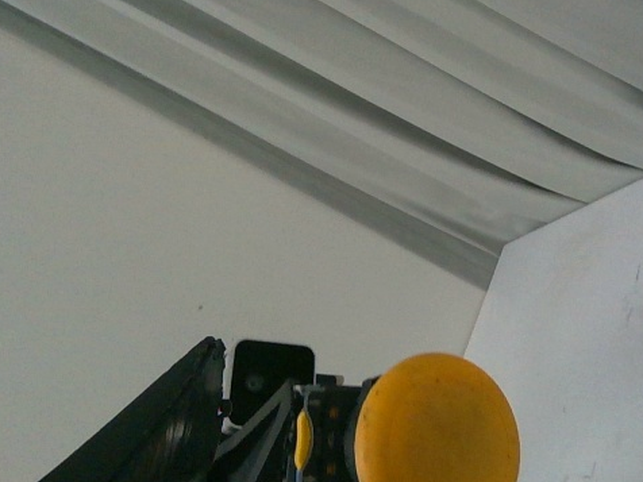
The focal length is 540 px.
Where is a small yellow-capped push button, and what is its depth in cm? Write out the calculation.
Location: (438, 442)
Edge pixels: (354, 444), (519, 444)
Size in pixels = 519 − 354 = 165 px
True size ≈ 3.1 cm
Depth = focal length × true size / size in pixels = 540 × 3.1 / 165 = 10.1 cm
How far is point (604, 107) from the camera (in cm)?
53.5
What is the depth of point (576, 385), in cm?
57.4
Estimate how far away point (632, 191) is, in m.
0.638
